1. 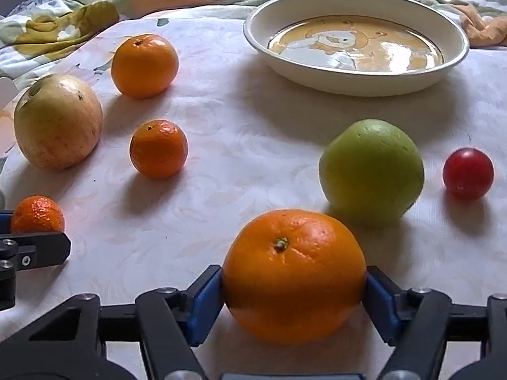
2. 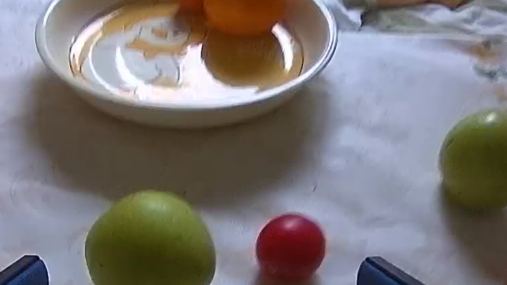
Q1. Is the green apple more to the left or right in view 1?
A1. right

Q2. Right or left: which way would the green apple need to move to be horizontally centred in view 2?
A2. right

